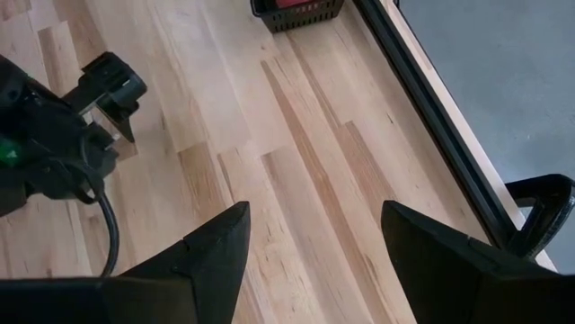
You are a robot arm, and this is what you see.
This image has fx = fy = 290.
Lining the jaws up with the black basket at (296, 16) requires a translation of 0.2 in left and 3.8 in up.
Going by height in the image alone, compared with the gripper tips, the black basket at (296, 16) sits higher.
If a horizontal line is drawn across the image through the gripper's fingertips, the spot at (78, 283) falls below it.
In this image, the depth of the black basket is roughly 13.3 in.
